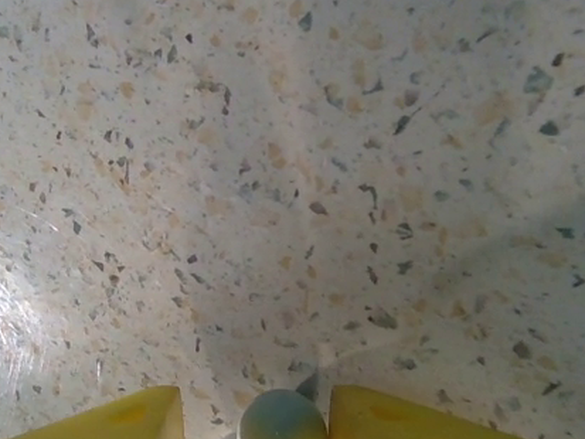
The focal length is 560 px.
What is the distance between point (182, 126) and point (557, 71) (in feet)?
0.19

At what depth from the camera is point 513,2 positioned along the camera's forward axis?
0.239ft

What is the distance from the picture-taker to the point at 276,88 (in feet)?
0.29

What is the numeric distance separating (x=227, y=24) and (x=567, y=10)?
48 mm

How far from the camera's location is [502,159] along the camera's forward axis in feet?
0.26

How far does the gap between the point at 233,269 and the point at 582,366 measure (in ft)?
0.18

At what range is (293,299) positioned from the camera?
0.315 feet

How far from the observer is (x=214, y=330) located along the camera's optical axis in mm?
104

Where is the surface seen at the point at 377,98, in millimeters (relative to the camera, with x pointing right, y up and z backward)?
(12, 18, -82)

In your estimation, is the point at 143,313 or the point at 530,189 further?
the point at 143,313

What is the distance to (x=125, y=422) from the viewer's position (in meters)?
0.07

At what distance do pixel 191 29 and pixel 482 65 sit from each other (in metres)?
0.04

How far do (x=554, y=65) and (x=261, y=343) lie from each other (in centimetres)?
6.4

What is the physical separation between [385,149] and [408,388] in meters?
0.04

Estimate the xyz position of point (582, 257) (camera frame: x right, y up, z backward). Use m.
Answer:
(0.039, -0.005, -0.078)

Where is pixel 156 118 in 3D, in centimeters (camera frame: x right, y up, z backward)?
(-2.4, 1.8, -9.6)

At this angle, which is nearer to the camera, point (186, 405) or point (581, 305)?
point (581, 305)

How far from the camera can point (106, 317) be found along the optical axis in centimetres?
11.3

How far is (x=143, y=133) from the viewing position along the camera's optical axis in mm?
98

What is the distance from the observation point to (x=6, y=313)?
12.4 cm
